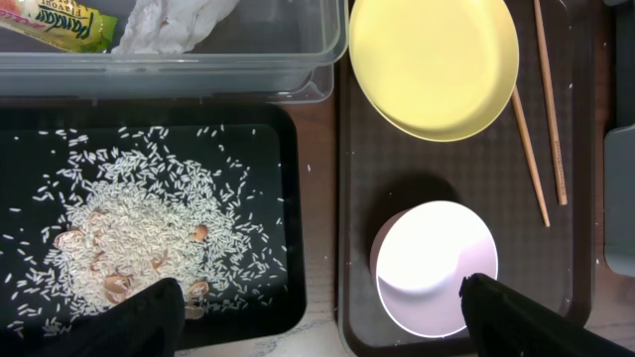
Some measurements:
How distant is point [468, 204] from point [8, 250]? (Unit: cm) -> 41.1
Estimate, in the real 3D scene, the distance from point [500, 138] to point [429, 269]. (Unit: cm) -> 16.3
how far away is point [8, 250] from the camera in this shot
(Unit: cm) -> 24.8
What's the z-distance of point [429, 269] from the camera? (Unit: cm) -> 32.6
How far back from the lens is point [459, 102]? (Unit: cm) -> 33.7
